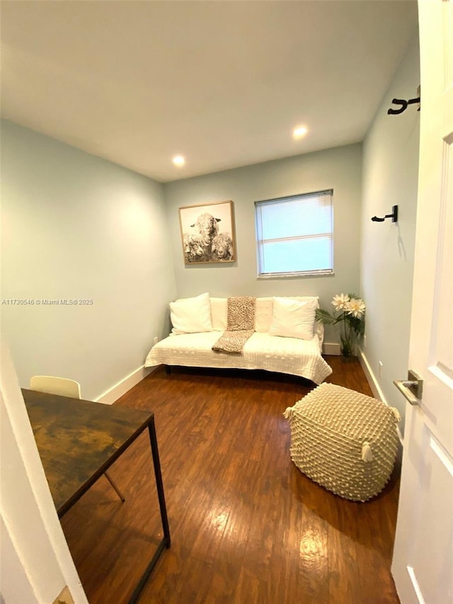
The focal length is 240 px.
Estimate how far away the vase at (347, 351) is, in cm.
290.4
